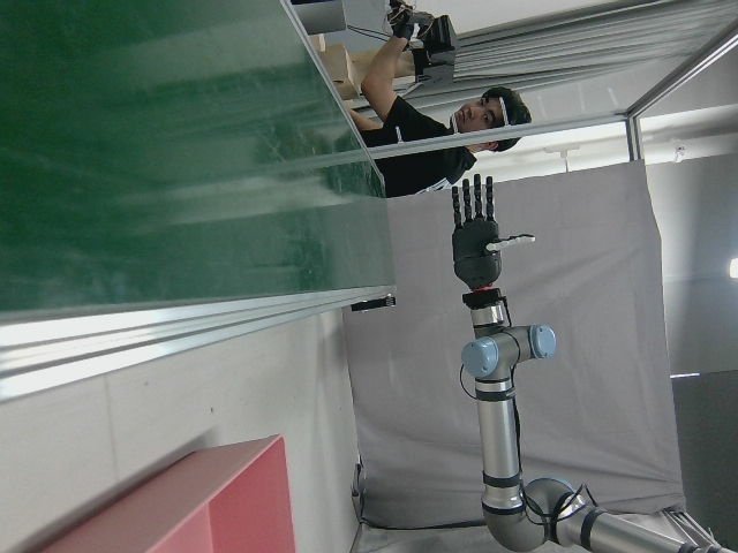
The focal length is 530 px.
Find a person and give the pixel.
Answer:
[438, 126]

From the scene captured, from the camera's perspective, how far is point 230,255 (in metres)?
0.274

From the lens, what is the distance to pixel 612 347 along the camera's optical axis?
1.527m

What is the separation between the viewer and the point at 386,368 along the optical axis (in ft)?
5.316

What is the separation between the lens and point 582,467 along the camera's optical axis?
5.023ft

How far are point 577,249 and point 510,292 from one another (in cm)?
22.7

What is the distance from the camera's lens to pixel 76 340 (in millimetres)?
153

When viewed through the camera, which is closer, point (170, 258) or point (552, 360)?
point (170, 258)

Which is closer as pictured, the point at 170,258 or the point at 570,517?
the point at 170,258

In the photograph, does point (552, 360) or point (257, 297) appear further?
point (552, 360)

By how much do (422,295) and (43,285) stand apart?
4.878ft

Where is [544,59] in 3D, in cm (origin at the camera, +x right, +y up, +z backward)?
(89.1, 111.1, -272.2)

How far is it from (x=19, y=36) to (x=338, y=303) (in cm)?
45.1

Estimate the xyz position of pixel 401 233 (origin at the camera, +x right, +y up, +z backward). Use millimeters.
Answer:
(94, 130, -1617)

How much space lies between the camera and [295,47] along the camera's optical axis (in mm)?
499

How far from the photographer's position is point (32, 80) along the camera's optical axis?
5.72 inches

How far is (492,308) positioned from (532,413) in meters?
0.503

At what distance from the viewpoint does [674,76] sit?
4.200ft
